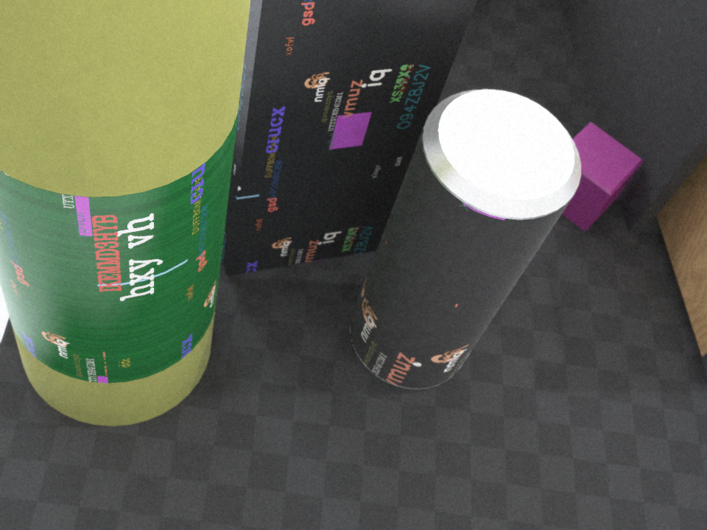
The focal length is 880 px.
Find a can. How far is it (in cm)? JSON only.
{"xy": [461, 233], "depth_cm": 27.9}
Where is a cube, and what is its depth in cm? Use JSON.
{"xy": [599, 174], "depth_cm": 42.0}
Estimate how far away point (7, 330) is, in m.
0.356
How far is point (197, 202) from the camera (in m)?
0.243
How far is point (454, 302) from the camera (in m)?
0.311
